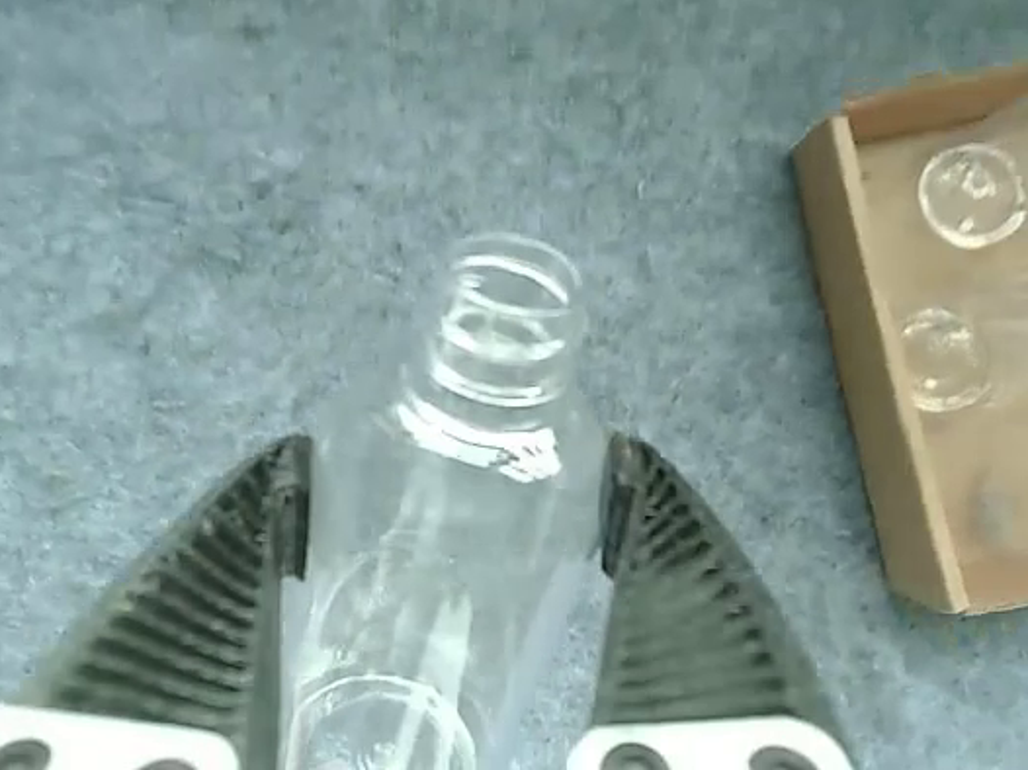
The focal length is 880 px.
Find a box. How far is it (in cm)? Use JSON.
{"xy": [964, 485], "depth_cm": 29.7}
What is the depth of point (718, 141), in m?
0.31
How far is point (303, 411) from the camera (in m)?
0.30
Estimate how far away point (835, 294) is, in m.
0.29
